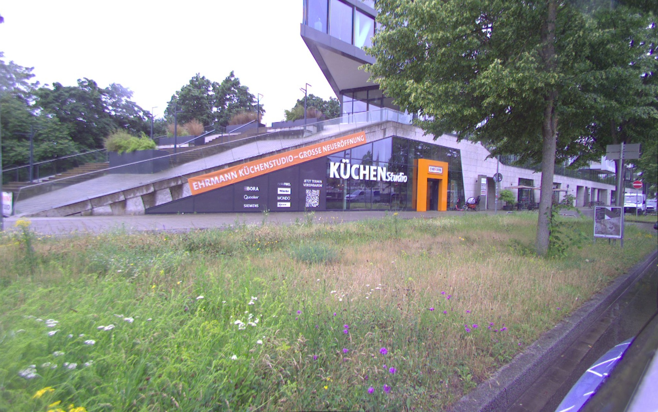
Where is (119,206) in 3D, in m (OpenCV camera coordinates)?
(-8.72, 0.17, 14.45)

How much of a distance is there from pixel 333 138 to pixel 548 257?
15.5 meters

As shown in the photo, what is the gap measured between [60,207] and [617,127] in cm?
2318

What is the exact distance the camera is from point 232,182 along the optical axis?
1745cm

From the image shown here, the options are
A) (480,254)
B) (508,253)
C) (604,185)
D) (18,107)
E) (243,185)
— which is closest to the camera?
(508,253)

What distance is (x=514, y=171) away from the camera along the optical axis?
1568 inches

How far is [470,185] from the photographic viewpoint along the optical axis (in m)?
32.7

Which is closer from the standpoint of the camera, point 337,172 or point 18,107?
point 337,172

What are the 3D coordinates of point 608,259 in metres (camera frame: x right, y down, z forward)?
(6.25, 1.20, 7.48)

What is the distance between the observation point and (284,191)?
19336 millimetres

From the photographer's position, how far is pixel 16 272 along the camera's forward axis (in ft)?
14.5

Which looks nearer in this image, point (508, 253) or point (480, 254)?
point (508, 253)

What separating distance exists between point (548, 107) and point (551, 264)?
10.3 ft

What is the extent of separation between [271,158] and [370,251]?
12652mm

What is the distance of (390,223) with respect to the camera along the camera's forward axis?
40.0 feet

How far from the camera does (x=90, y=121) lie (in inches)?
1365

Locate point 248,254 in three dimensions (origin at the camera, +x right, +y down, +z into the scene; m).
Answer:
(-1.39, 0.93, 6.20)

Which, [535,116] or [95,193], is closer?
[535,116]

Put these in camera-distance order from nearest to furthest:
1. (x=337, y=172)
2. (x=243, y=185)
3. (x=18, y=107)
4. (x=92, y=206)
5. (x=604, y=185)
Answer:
(x=92, y=206) < (x=243, y=185) < (x=337, y=172) < (x=18, y=107) < (x=604, y=185)

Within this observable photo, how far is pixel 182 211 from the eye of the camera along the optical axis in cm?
1595

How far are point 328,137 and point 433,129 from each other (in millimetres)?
11418

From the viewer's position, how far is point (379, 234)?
382 inches

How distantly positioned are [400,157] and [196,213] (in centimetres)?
3677
